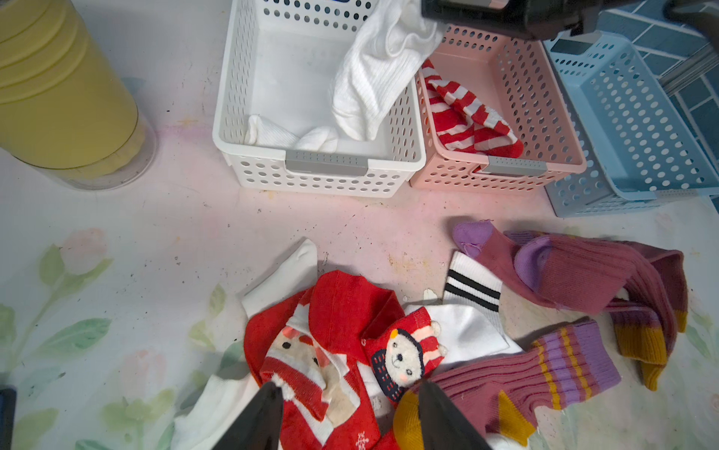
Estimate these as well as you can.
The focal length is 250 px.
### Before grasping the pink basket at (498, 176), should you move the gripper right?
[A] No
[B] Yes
B

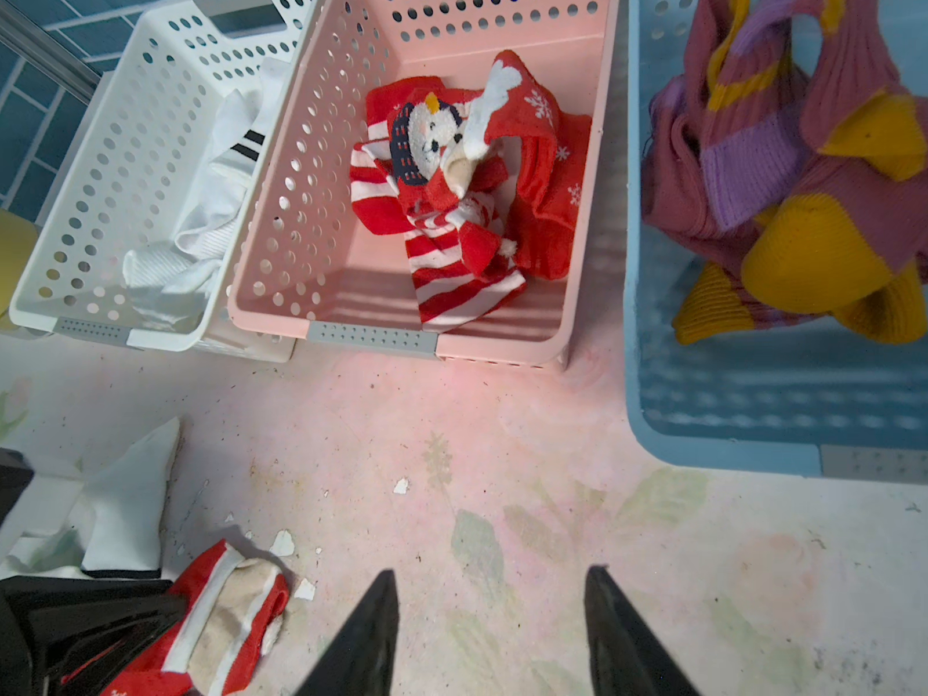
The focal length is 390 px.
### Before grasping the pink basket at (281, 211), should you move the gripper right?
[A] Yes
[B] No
B

